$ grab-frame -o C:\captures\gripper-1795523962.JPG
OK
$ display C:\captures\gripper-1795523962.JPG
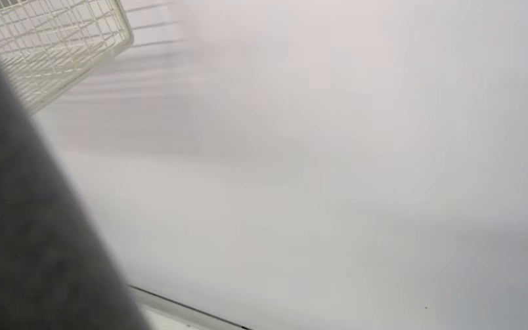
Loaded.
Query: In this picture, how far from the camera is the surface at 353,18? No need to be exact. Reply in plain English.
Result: Close to 24 centimeters.
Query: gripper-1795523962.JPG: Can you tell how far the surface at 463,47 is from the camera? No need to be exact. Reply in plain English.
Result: 22 centimeters from the camera.
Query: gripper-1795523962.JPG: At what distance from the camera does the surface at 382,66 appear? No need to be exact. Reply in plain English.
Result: Approximately 25 centimeters.
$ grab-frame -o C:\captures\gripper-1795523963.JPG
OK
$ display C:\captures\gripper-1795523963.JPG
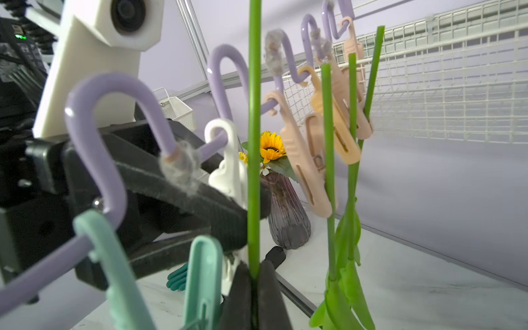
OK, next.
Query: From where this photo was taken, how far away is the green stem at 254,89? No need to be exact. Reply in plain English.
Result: Roughly 8 centimeters from the viewpoint.
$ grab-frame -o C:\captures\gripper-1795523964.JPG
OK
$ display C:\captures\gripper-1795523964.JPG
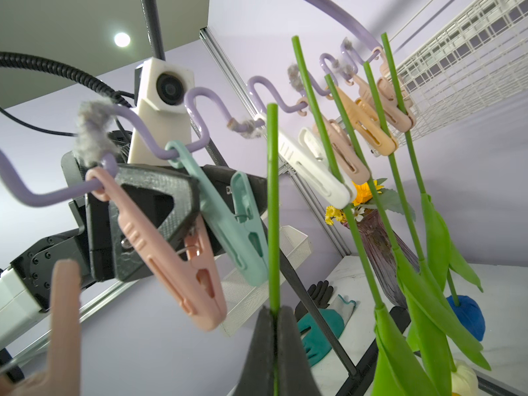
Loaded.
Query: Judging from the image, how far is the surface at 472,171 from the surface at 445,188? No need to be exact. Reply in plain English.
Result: Roughly 6 centimeters in a straight line.
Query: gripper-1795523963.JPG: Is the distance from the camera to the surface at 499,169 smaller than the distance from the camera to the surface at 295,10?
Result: yes
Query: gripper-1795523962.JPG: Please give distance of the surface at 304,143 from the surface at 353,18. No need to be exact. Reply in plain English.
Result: The distance is about 9 centimeters.
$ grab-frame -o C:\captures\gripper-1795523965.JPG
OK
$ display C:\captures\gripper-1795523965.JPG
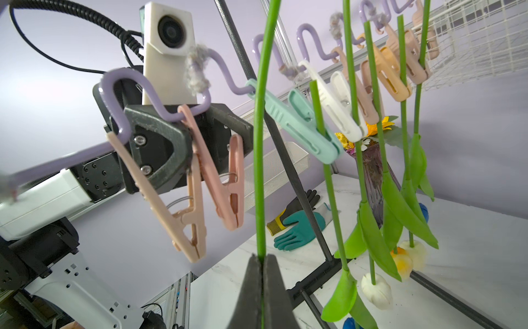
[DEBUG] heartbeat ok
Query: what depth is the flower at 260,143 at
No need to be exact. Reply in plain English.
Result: The flower at 260,143 sits about 9 centimeters away.
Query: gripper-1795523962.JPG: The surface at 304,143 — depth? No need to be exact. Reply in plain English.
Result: Somewhere near 31 centimeters.
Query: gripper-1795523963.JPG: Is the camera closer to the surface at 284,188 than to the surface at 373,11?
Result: no
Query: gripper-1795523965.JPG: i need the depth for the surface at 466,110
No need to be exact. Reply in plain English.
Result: It's 37 centimeters away.
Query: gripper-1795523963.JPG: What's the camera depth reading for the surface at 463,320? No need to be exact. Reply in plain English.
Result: Somewhere near 37 centimeters.
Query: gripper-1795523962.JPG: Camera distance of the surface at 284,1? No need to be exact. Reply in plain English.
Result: It's roughly 25 centimeters from the lens.
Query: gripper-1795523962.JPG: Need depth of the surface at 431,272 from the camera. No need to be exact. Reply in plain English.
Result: 32 centimeters, roughly.
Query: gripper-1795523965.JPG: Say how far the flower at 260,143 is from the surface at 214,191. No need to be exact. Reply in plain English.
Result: Around 5 centimeters, point to point.
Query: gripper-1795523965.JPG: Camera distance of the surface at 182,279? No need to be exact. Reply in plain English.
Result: I'd estimate 70 centimeters.
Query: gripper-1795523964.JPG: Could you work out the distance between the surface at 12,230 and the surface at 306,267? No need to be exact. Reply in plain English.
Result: ~82 centimeters
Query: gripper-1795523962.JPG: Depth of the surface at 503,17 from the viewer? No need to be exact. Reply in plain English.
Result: Approximately 21 centimeters.
